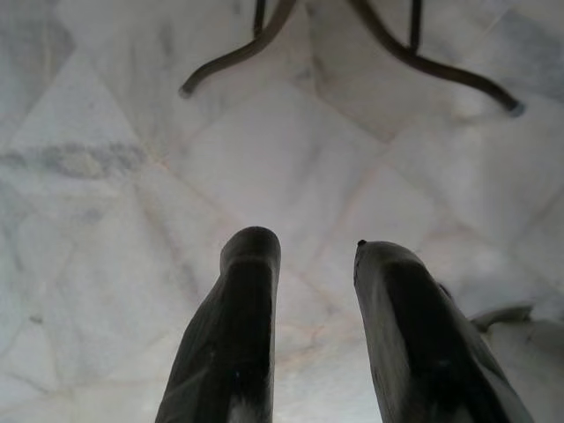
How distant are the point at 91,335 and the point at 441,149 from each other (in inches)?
30.89

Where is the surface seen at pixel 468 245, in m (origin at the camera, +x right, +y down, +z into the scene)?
(0.312, 0.060, 0.609)

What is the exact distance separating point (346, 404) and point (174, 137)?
614 mm

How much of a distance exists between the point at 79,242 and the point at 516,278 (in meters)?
0.851

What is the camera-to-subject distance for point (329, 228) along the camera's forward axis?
662 millimetres

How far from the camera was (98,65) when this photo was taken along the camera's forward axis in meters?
0.830

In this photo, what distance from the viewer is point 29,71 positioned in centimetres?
86.1

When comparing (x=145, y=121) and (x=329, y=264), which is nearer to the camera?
(x=329, y=264)

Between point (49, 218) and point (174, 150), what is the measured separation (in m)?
0.334

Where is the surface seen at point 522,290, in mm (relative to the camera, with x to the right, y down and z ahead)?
(389, 132, 585)

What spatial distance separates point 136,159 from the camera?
2.518 feet

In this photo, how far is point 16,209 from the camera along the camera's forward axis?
825 mm

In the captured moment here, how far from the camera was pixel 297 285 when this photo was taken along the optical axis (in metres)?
0.660

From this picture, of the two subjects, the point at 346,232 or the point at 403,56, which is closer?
the point at 403,56

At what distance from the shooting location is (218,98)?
755 millimetres

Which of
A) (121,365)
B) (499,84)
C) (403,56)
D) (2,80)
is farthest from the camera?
(2,80)

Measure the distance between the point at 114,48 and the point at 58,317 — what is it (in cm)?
61.6

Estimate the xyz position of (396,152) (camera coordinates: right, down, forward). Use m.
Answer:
(0.202, -0.105, 0.653)

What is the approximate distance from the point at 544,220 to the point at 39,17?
1.175 metres

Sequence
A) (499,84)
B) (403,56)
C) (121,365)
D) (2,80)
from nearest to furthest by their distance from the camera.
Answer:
(403,56)
(499,84)
(121,365)
(2,80)

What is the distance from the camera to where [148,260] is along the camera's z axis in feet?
2.400

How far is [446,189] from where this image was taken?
2.054ft

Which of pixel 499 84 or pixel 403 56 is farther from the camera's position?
pixel 499 84
